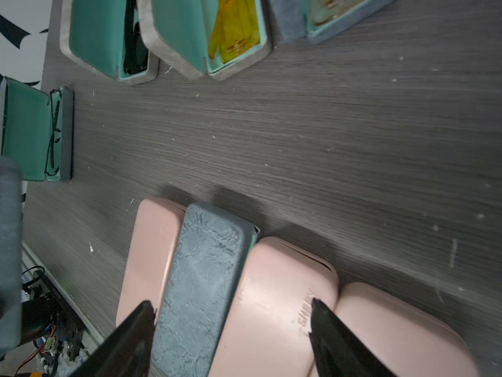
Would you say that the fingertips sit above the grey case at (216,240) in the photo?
No.
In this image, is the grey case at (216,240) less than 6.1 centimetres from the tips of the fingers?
No.
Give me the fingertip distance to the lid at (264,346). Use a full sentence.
The straight-line distance between the gripper tips and the lid at (264,346) is 4 inches.
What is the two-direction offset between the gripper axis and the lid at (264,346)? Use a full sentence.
To line the gripper up with the lid at (264,346) in its own frame, it should move 1 inch to the right and 3 inches down.
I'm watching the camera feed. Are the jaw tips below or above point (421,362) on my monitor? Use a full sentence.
In the image, the jaw tips are above point (421,362).
